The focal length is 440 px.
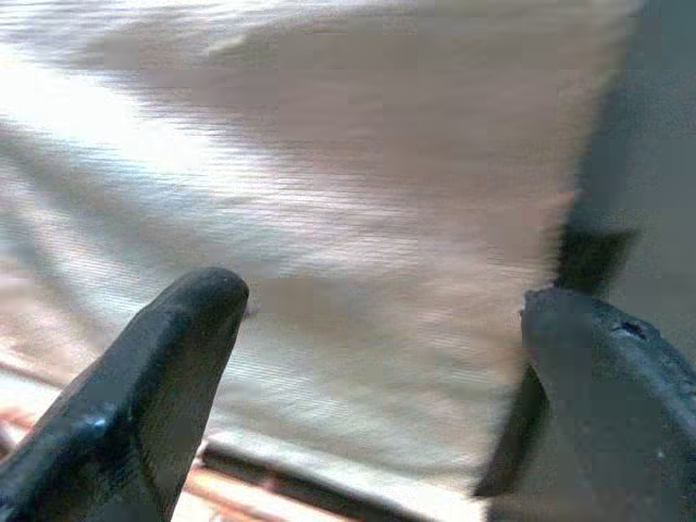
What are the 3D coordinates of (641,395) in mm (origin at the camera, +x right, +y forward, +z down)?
(44, 64, 21)

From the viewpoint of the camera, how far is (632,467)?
0.07 meters

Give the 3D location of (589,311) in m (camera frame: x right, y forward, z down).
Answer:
(0.045, 0.080, 0.010)

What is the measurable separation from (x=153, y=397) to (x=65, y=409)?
0.035ft

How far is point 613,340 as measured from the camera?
7.0cm

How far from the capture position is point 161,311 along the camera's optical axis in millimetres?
75

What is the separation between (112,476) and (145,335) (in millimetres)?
20

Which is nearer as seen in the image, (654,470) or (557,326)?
(654,470)

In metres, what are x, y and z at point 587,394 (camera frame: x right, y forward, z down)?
(0.043, 0.076, 0.025)

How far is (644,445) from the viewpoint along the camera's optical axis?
65mm

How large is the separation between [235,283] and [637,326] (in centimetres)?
8.0

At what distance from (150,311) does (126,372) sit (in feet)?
0.06

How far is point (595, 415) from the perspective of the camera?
0.07 meters

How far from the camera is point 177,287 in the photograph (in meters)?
0.09

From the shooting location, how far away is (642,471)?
6.7 cm

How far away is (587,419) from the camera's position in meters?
0.08

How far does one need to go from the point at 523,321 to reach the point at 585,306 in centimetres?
2.2

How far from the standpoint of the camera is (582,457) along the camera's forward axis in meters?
0.08

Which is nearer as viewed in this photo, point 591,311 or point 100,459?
point 100,459
